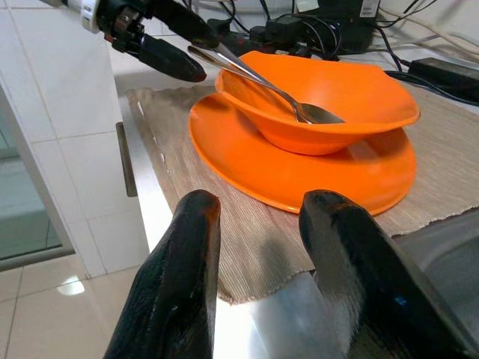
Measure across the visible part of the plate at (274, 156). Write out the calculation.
Physical span ≈ 19.0 cm
Endpoints: (192, 141), (412, 183)
Span in the image = √((412 - 192)² + (183 - 141)²) = 224 px
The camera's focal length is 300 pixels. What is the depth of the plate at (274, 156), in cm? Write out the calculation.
Depth = focal length · physical span / span in the image = 300 · 19.0 / 224 = 25.4 cm
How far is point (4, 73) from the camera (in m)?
0.65
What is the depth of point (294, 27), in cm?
50.9
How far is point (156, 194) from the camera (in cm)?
24.1
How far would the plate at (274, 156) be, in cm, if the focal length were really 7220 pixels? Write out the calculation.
Depth = focal length · physical span / span in the image = 7220 · 19.0 / 224 = 612.4 cm
